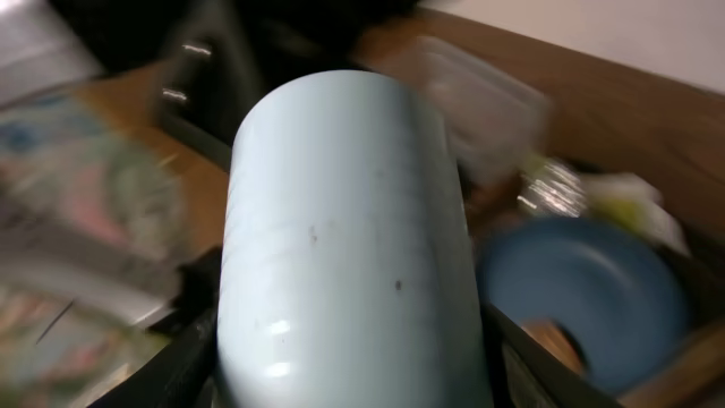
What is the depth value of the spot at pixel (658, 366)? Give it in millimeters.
354 mm.
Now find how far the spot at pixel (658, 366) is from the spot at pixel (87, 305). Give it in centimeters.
57.1 cm.
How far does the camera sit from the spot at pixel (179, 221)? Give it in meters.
0.962 m.
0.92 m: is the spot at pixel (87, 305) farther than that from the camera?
No.
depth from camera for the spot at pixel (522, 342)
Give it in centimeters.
7.2 cm.
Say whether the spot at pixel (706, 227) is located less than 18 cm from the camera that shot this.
No.
